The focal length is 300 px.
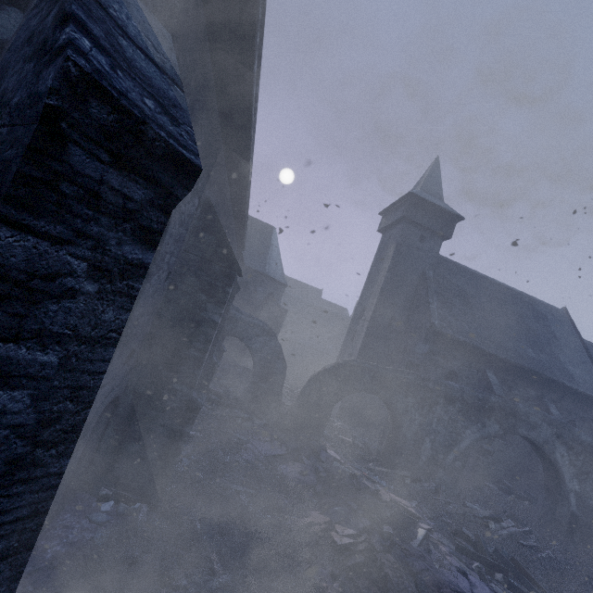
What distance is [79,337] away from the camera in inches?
56.1

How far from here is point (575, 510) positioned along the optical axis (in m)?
12.7

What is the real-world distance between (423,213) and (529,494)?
1717 cm

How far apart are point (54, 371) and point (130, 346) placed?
4.25 m

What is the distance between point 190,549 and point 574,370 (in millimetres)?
24387

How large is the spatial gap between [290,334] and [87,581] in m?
34.8

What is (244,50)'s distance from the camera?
3.39m

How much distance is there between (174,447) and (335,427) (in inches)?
430

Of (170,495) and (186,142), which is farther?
(170,495)

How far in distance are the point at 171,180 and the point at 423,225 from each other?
68.2ft

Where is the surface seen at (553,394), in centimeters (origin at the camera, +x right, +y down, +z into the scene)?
(1566, 595, 1806)

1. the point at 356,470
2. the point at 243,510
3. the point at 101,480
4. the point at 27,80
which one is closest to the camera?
the point at 27,80

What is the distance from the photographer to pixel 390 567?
224 inches

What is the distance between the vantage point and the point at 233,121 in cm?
487

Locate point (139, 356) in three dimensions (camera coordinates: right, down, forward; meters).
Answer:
(-3.13, 1.19, 5.91)

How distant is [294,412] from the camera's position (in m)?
12.0

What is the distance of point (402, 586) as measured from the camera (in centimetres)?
539

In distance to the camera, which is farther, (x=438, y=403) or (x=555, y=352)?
(x=555, y=352)

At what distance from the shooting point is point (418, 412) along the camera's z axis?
40.7 feet

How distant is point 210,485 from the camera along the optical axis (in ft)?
21.9

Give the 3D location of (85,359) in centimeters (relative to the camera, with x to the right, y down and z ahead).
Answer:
(-104, 31, 147)

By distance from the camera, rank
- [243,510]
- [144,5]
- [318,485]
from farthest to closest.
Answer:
1. [318,485]
2. [243,510]
3. [144,5]
